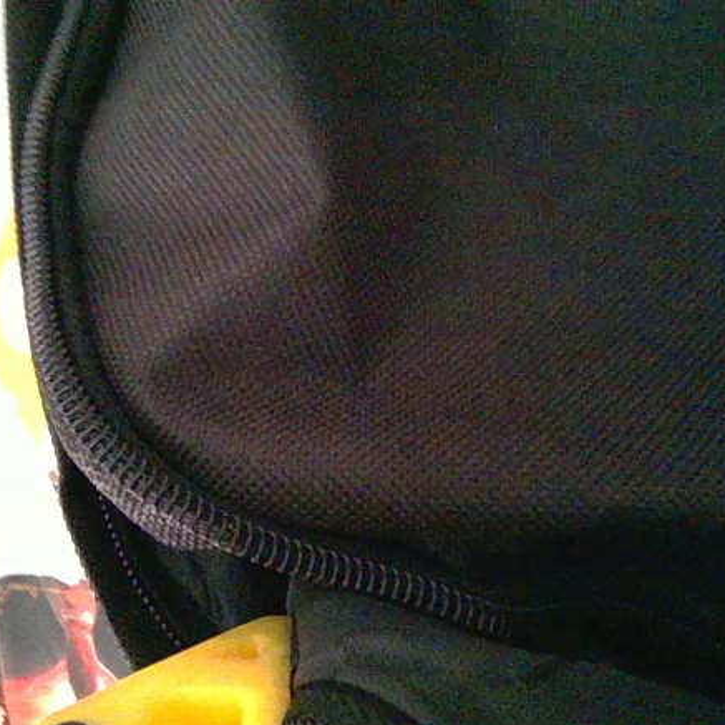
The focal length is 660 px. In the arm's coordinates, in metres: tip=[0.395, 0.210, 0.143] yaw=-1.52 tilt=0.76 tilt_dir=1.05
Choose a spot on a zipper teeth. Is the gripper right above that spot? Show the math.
Zipper teeth: pixel (146, 493)
Going straight down, the gripper lands at: (567, 503)
Gap right in the picture ~ -0.011 m
Gap up in the picture ~ 0.025 m
Picture right, in the arm's axes = (cos(yaw), sin(yaw)) = (cos(-1.52), sin(-1.52)) = (0.051, -0.999)
Picture up, in the arm's axes = (-sin(yaw), cos(yaw)) = (0.999, 0.051)
Move = gap right * picture right + gap up * picture up = -0.011 * (0.051, -0.999) + 0.025 * (0.999, 0.051) = (0.024, 0.012) m
Target = tip + move = (0.395, 0.210) + (0.024, 0.012) = (0.419, 0.222) m
Distance to move = sqrt(0.024**2 + 0.012**2) = 0.027 m
Lined up (within 0.02 m)? 0.027 >= 0.02, so no
